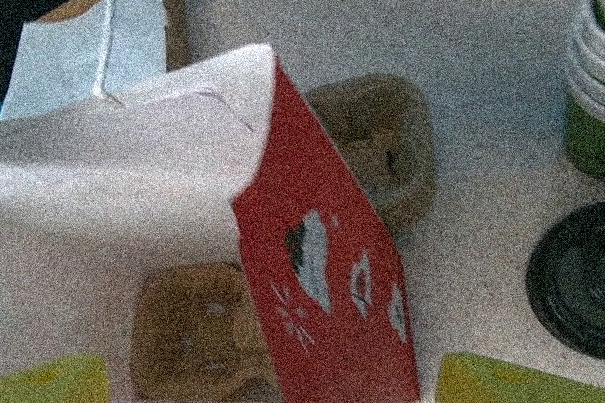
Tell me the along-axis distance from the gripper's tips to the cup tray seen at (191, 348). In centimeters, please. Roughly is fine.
23
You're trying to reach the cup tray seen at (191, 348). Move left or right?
left
